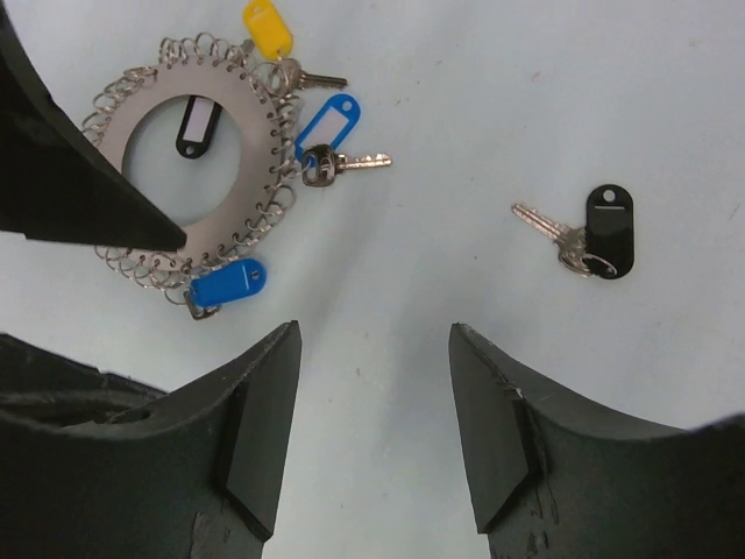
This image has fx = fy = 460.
Where is the black tag near (198, 126) relative to the loose black-tagged key near (609, 230) in the image, left or right? Answer in JSON.
Answer:
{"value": "left"}
Tell me: right or left, which direction moves the gripper away from the yellow-tagged key near (267, 28)? Answer in JSON.
Answer:
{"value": "right"}
which way sideways does the blue loop-tagged key near (330, 126) need to go in the picture to line up with the gripper? Answer in JSON.
Answer:
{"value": "right"}
